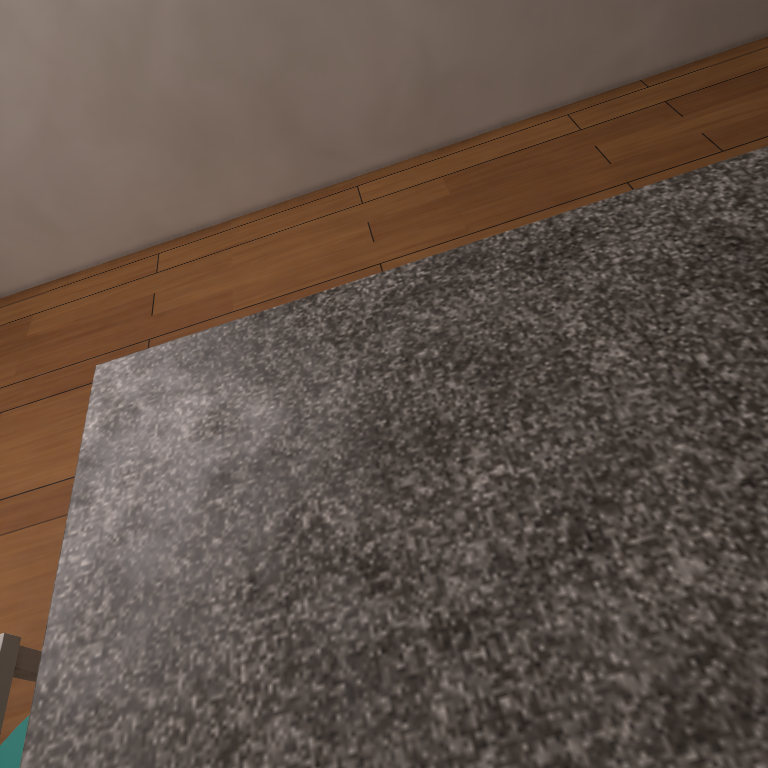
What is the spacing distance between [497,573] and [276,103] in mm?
2114

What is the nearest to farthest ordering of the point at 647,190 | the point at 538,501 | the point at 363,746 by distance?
the point at 363,746 < the point at 538,501 < the point at 647,190

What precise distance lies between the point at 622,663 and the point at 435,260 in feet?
1.159

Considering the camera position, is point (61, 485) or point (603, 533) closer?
point (603, 533)

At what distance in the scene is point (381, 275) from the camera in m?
0.517

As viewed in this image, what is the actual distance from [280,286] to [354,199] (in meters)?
0.518

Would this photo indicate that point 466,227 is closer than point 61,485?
No

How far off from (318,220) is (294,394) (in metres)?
1.880

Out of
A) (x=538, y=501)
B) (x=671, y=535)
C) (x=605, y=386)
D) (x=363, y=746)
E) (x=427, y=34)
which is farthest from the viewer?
(x=427, y=34)

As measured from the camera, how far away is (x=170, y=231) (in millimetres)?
2352

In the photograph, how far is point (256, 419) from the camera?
451 millimetres

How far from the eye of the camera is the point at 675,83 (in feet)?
7.082

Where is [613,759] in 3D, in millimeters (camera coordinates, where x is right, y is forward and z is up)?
(113, 268, -185)

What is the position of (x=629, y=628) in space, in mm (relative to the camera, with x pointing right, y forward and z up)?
(135, 299, -134)

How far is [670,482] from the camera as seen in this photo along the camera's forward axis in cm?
34.0

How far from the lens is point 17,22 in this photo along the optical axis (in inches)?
67.12

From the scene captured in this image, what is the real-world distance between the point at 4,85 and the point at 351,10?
1.193m

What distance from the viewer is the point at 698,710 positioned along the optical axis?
0.271 meters

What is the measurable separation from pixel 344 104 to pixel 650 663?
2189 mm

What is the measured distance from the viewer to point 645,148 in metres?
1.972

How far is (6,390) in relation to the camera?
2050mm

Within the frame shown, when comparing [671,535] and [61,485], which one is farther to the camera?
[61,485]

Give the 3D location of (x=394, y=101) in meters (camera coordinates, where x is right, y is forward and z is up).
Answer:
(0.041, 2.110, 1.094)
